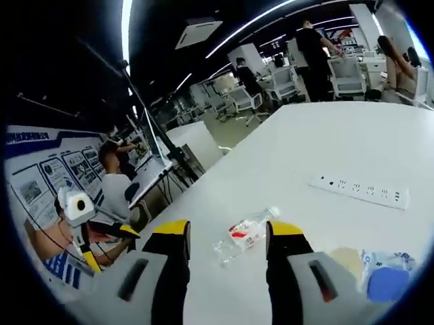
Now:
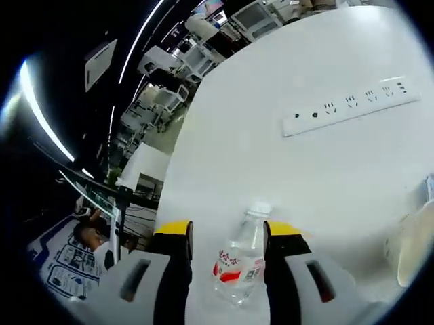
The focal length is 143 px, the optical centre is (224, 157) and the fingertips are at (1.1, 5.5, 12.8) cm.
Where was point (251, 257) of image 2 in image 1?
[257, 227]
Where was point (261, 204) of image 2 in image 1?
[275, 209]
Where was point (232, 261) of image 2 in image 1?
[246, 226]
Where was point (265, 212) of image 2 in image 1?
[276, 214]
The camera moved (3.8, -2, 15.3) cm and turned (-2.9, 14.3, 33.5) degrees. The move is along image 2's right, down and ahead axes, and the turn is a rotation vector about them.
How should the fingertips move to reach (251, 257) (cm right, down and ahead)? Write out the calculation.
Same point in image 1: (257, 227)
Lens distortion: too large to triangulate
Depth ≈ 13.3 cm
Right of the camera ≈ 3.1 cm
Down from the camera ≈ 11.6 cm
From the fingertips = (right, down, depth) - fingertips = (3.1, 11.6, 13.3) - (1.1, 5.5, 12.8) = (2.0, 6.1, 0.5) cm
Would closing now pinch that exact spot? no
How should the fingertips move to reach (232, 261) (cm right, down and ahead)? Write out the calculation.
Same point in image 1: (246, 226)
Lens distortion: too large to triangulate
Depth ≈ 13.5 cm
Right of the camera ≈ 1.0 cm
Down from the camera ≈ 12.2 cm
From the fingertips = (right, down, depth) - fingertips = (1.0, 12.2, 13.5) - (1.1, 5.5, 12.8) = (-0.1, 6.7, 0.7) cm
Would closing now pinch that exact spot? no
